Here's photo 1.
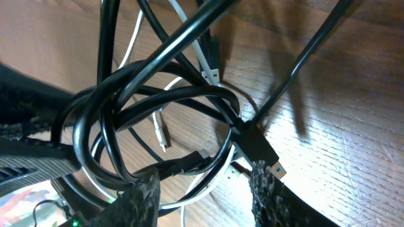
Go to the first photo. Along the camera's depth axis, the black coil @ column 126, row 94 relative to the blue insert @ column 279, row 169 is closer.
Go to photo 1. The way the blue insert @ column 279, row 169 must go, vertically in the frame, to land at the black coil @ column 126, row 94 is up.
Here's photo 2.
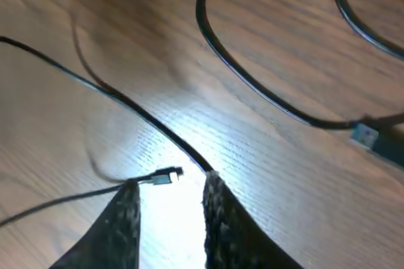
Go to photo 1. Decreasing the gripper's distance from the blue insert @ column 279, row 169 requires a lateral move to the right.
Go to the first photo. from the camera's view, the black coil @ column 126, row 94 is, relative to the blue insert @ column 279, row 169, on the left.
